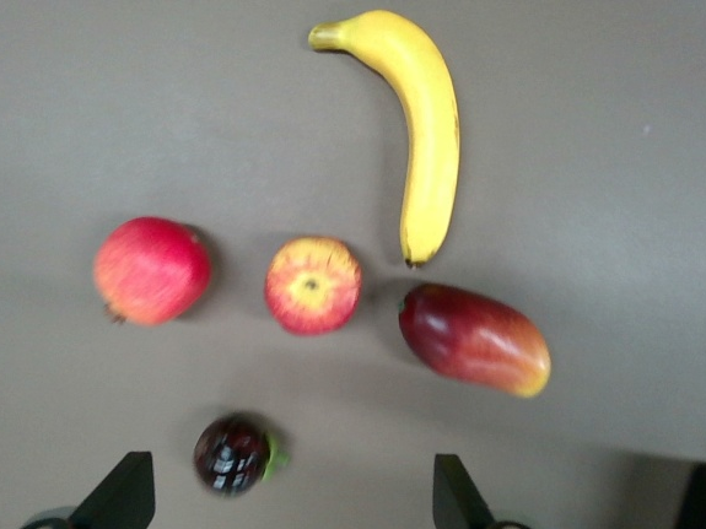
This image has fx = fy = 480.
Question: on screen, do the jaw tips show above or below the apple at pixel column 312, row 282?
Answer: In the image, the jaw tips are below the apple at pixel column 312, row 282.

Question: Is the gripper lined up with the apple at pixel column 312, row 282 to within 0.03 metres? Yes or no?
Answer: no

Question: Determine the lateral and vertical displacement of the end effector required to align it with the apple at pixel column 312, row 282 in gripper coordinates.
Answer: Move the gripper 0.003 metres right and 0.060 metres up.

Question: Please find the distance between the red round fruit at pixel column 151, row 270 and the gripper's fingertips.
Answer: roughly 0.208 metres

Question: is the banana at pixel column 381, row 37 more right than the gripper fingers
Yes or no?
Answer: yes

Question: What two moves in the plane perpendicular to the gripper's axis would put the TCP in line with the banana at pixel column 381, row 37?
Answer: Shift 0.050 metres right and 0.229 metres up.

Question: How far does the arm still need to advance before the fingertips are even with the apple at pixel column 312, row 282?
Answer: The apple at pixel column 312, row 282: 0.164 metres.

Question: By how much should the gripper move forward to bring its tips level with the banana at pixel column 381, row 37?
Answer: 0.184 metres forward.

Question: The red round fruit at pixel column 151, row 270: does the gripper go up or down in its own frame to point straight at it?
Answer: Move up.

